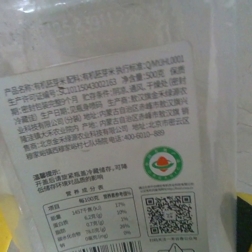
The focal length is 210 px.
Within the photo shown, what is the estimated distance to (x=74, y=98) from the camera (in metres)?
0.097

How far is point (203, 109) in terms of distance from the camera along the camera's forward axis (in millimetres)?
112

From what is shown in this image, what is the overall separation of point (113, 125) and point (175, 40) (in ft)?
0.172

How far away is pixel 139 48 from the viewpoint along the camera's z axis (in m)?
0.103

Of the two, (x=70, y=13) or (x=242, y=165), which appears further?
(x=242, y=165)

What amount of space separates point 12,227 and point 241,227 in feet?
0.313

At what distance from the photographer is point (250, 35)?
0.343 ft

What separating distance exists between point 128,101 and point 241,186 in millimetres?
91

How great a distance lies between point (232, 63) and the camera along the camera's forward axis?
0.108 meters

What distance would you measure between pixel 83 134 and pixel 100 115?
12 mm

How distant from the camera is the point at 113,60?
0.331 ft

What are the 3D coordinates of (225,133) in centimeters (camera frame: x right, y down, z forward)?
(5.7, 0.4, 11.9)

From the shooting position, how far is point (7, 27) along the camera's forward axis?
0.099 metres

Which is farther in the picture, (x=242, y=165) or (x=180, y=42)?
(x=242, y=165)

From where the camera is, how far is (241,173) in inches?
5.02

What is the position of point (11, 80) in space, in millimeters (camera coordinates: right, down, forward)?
(-56, -22, 98)
